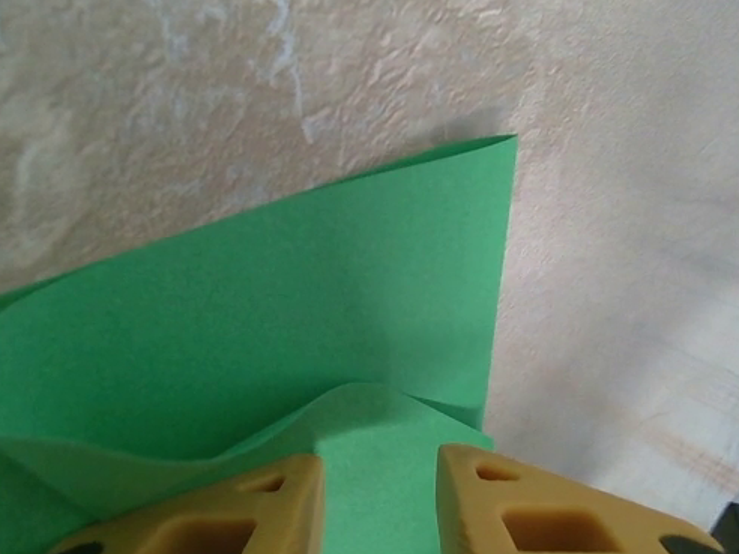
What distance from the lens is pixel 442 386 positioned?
10.9cm

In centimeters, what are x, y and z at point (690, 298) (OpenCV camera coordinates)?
(11.4, 0.7, 20.7)

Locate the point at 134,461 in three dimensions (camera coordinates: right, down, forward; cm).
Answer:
(-2.8, 2.2, 6.9)

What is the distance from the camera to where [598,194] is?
4.99 inches

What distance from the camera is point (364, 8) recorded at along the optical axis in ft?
0.221

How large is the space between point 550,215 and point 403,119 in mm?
50

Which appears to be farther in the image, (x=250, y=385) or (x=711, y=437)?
(x=711, y=437)

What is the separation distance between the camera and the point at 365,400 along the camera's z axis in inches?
3.71

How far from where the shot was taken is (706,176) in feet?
0.563

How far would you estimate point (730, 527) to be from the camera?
153 mm

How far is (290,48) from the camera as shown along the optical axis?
6.3 cm

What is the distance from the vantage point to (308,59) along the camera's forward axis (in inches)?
2.56

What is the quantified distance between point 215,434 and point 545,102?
0.247ft

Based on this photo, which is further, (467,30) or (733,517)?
(733,517)

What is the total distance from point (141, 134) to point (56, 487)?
0.040 m

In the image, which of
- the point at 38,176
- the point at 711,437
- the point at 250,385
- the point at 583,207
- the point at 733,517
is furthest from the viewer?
the point at 711,437

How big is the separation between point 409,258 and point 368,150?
19mm

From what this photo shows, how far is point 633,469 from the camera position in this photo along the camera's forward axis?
24.5 centimetres

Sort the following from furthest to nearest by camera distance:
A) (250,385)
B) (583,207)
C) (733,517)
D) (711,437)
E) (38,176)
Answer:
(711,437) > (733,517) > (583,207) > (250,385) > (38,176)

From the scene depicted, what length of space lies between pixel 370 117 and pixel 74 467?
0.054 metres

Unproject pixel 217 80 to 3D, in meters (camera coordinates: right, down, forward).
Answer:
(-0.015, -0.020, 0.059)

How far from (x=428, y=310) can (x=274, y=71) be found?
0.048m

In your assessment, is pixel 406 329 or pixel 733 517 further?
pixel 733 517
